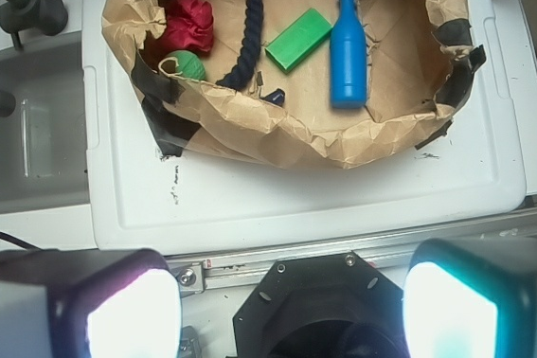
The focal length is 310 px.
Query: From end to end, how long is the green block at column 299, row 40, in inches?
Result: About 2.5 inches.
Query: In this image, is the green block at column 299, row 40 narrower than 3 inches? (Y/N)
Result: Y
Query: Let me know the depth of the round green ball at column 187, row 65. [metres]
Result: 0.265 metres from the camera.
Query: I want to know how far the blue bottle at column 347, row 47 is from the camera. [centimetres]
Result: Somewhere near 27.3 centimetres.
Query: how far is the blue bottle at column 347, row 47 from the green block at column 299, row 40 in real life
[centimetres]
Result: I get 4.4 centimetres.
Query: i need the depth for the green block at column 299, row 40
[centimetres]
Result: Its depth is about 28.5 centimetres.
